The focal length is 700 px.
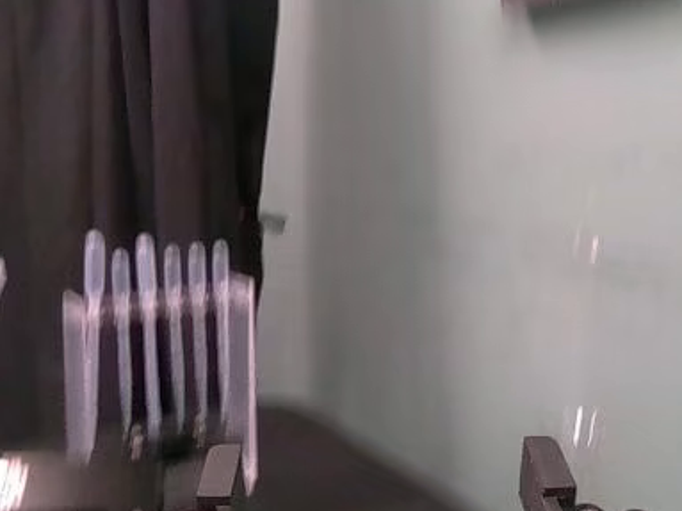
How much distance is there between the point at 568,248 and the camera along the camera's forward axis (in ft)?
2.72

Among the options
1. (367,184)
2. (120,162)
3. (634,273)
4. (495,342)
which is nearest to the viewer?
(634,273)

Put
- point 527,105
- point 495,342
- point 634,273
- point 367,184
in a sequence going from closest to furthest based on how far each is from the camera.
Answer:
point 634,273
point 527,105
point 495,342
point 367,184

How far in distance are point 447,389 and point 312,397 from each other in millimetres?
486

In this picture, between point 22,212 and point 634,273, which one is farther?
point 22,212

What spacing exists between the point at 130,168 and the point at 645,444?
2.635ft

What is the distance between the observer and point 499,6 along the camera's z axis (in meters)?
0.83

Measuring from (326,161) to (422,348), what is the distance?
0.38 m

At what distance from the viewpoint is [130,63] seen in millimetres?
1031

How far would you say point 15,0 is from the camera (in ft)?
3.54

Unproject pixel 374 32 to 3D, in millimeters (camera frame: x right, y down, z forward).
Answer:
(52, -341, 1056)

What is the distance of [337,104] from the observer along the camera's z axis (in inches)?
46.78

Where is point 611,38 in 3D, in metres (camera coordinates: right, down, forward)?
(0.282, -0.226, 0.716)

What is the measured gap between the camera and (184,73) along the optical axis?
1030 mm

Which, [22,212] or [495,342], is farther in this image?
[22,212]

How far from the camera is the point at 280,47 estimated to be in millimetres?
1309

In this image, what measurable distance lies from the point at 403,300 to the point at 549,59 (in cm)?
48.4

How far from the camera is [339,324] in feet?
4.42

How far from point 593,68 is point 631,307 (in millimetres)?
264

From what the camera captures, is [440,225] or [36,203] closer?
[440,225]

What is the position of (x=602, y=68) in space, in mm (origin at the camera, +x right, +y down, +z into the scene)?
(278, -199, 732)

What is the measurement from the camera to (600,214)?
0.78 meters

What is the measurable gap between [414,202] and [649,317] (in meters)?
0.41
